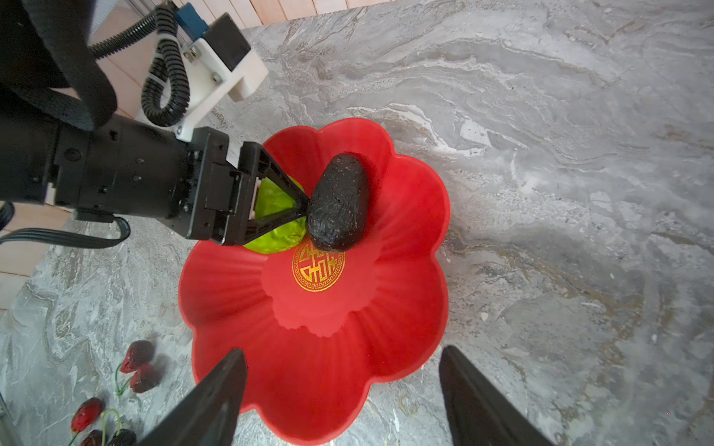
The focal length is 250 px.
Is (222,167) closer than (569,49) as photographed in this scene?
Yes

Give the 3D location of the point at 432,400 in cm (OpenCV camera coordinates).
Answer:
(6.8, 12.5, 18.2)

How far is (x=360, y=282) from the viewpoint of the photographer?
0.23 meters

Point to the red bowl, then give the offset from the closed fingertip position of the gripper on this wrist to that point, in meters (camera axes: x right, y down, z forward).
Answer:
[405, 270], offset (0.054, -0.010, 0.109)

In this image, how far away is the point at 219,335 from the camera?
226 mm

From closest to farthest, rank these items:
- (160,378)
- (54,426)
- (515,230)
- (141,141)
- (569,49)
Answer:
(141,141), (515,230), (569,49), (160,378), (54,426)

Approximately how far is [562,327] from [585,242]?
62mm

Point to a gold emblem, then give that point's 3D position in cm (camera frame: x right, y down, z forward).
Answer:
[318,266], at (-2.2, 4.6, 25.3)

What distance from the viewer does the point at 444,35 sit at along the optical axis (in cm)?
31.1

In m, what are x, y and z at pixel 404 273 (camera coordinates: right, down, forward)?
(0.052, 0.042, 0.203)

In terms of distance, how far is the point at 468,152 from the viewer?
0.24 metres

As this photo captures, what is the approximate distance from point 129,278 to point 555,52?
57.9 cm

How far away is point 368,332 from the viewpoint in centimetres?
20.1

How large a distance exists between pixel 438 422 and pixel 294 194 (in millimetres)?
192

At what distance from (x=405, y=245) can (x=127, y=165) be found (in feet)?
0.64

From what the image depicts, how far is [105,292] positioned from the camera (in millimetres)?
366

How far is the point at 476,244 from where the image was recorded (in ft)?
0.69

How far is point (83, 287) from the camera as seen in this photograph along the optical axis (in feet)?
1.28

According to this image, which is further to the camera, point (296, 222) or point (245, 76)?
point (296, 222)
